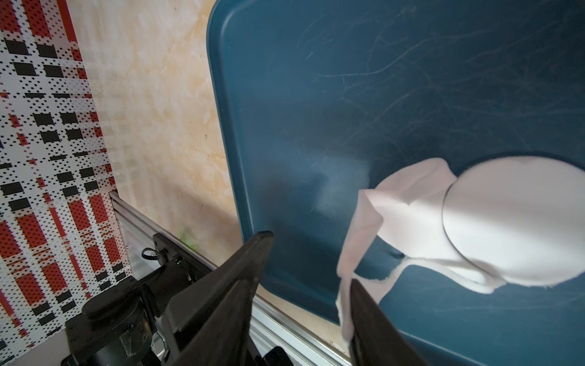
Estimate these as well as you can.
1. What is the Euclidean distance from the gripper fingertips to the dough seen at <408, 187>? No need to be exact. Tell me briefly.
Approximately 9 cm.
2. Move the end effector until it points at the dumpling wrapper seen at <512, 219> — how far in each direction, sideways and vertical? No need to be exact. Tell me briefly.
I'd say 12 cm to the right and 2 cm up.
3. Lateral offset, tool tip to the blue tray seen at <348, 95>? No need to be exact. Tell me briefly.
4 cm to the right, more or less.
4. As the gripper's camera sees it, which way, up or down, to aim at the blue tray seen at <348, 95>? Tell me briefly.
Up in the wrist-cam view.
